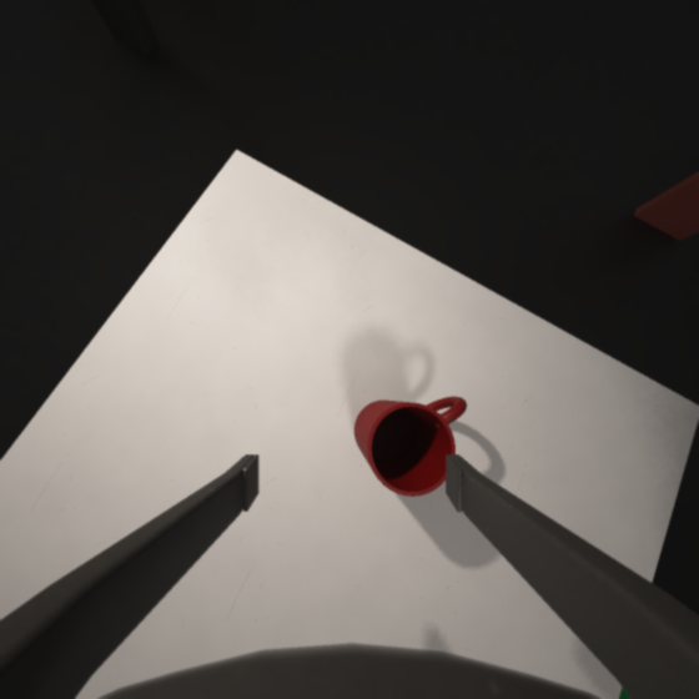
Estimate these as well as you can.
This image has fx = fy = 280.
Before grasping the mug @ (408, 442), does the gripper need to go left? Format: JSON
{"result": false}
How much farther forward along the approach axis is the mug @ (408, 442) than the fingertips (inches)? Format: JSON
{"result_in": 6.7}
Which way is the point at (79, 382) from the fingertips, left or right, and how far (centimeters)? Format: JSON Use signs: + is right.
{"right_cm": -27.8}
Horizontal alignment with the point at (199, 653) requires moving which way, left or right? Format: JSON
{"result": "left"}
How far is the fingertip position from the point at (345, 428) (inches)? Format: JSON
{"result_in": 6.9}
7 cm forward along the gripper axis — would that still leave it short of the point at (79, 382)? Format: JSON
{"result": true}
